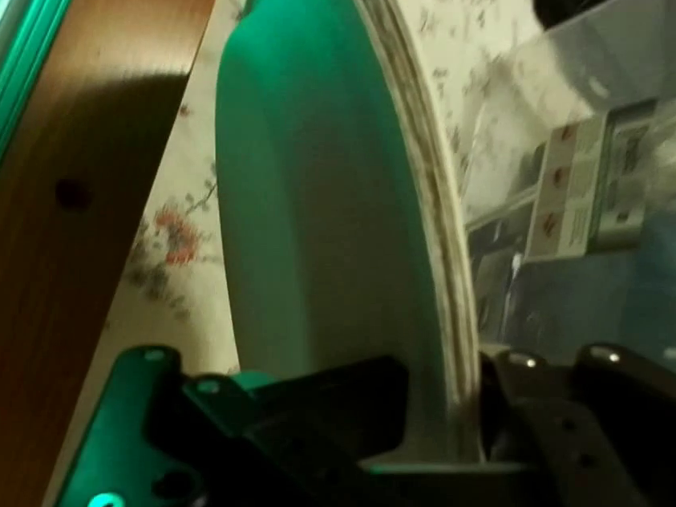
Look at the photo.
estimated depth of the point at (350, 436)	98 mm
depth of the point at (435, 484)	87 mm
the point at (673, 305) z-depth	462 mm
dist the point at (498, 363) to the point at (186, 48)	243 mm
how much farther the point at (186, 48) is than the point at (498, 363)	171 mm
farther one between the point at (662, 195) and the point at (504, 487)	The point at (662, 195)
